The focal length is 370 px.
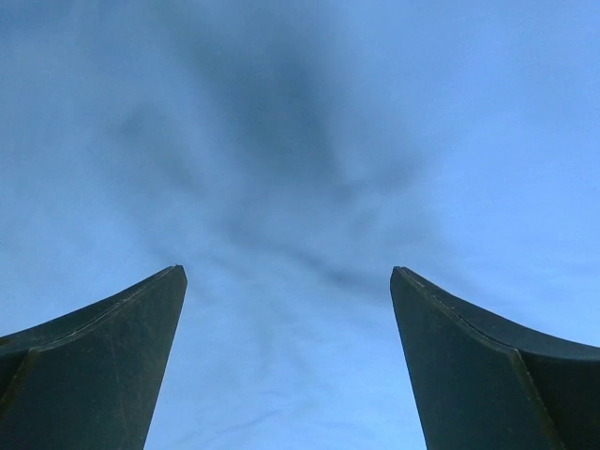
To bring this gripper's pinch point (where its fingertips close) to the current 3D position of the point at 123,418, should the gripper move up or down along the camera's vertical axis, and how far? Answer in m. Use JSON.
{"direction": "down", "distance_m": 0.033}

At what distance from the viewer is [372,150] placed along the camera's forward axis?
0.573 ft

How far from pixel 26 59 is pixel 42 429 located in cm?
15.9

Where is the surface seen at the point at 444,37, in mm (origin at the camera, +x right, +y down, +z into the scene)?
(60, -81, 154)

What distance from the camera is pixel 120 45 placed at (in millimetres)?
155

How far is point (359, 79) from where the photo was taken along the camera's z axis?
16.1 cm

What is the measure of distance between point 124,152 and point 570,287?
0.828ft

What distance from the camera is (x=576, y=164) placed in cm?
17.8

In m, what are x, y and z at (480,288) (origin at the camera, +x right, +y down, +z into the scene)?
(0.102, 0.034, 0.209)

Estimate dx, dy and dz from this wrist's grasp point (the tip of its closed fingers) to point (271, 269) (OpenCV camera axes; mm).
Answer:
(-11, 3, 54)

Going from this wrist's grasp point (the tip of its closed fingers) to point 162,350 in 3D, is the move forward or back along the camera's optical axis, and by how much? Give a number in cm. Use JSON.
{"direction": "back", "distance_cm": 2.2}

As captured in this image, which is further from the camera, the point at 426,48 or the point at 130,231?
the point at 130,231

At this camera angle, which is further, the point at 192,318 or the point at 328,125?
the point at 192,318

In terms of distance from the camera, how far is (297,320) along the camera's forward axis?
21.8cm

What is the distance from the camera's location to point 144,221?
0.190m

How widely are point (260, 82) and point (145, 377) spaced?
0.408ft

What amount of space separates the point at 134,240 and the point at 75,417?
12.8cm

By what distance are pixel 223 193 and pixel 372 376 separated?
15.3 centimetres

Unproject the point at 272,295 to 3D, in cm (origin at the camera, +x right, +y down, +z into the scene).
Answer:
(-1.7, 3.8, 21.0)

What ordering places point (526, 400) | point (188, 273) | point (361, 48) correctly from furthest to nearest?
point (188, 273), point (361, 48), point (526, 400)

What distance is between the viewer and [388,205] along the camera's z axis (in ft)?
0.613

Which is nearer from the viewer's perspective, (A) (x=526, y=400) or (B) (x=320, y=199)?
(A) (x=526, y=400)

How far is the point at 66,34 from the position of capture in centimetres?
15.4

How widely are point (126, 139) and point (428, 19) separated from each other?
0.145m

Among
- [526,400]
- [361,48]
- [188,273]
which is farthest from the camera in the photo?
[188,273]

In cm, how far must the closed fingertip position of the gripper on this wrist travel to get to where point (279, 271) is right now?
5.5

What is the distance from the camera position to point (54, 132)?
6.73 inches
